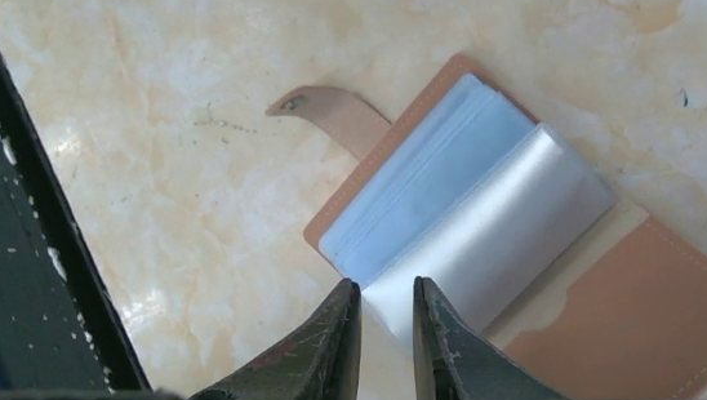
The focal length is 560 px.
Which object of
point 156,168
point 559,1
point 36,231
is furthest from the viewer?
point 36,231

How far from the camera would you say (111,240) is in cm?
28.5

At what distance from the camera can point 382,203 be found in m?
0.227

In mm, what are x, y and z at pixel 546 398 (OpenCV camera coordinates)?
(27, 28, 75)

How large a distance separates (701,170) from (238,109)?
0.196 meters

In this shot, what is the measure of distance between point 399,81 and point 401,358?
11.8cm

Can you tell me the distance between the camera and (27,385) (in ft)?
0.980

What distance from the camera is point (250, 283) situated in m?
0.261

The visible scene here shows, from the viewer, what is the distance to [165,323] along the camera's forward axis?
10.86 inches

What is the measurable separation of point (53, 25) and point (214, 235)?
13.8 cm

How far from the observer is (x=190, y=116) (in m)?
0.270

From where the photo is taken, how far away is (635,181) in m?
0.208

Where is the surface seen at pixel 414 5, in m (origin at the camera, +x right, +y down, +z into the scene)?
(0.026, -0.082, 0.235)

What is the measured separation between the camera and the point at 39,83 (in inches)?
11.70

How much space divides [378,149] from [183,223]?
103 millimetres

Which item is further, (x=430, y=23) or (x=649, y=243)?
(x=430, y=23)

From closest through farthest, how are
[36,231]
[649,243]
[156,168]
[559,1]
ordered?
[649,243], [559,1], [156,168], [36,231]

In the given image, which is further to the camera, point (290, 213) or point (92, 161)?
point (92, 161)

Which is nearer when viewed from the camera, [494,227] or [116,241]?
[494,227]

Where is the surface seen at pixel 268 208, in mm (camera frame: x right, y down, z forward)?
(-38, 4, 258)

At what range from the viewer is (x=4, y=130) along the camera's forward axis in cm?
30.5

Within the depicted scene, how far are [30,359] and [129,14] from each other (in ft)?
0.597

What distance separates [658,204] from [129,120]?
0.241 meters
